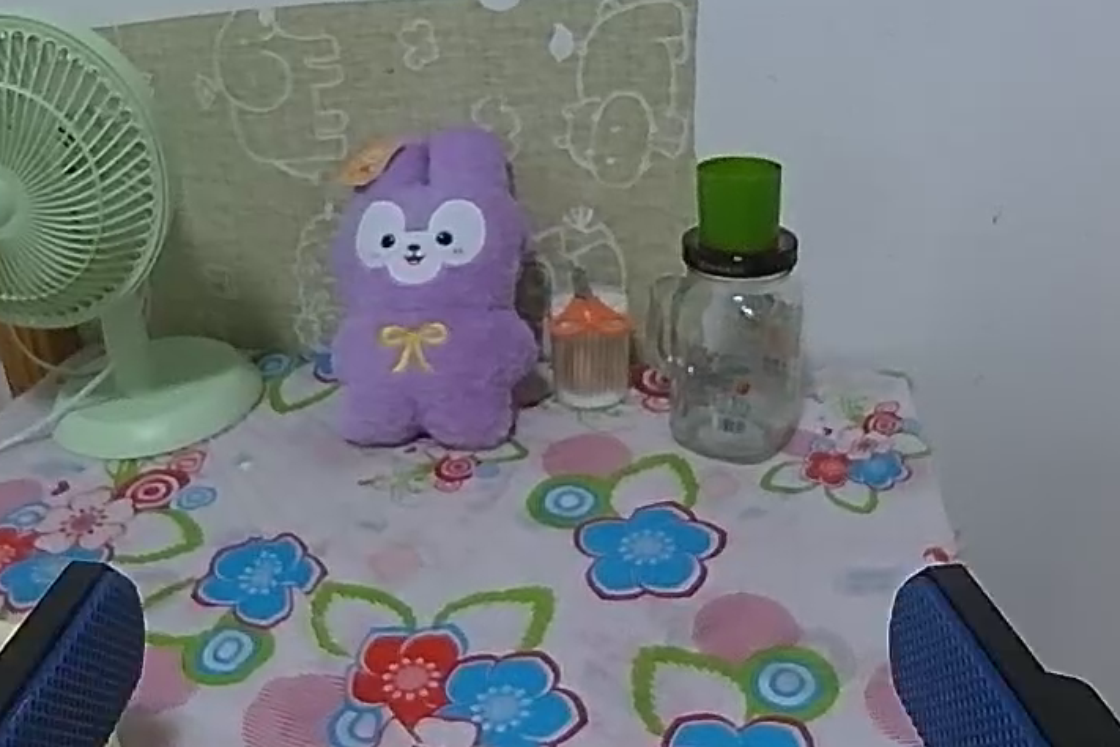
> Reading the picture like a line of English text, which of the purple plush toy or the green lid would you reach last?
the green lid
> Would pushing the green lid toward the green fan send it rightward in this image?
no
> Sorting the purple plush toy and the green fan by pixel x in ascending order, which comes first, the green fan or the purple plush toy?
the green fan
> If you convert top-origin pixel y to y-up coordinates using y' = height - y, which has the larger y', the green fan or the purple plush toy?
the green fan
